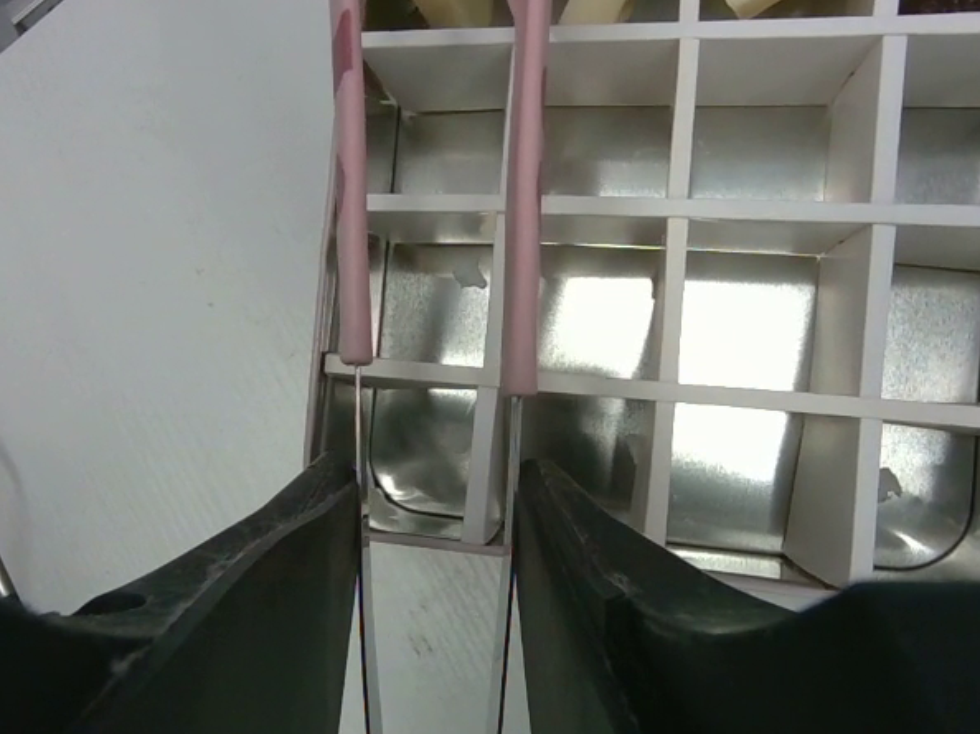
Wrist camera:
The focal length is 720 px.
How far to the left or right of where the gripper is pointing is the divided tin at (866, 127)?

right: 10.4 centimeters

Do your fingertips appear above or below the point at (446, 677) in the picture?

above

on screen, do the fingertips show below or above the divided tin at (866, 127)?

below

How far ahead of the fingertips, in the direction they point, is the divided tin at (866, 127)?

about 7.6 centimeters

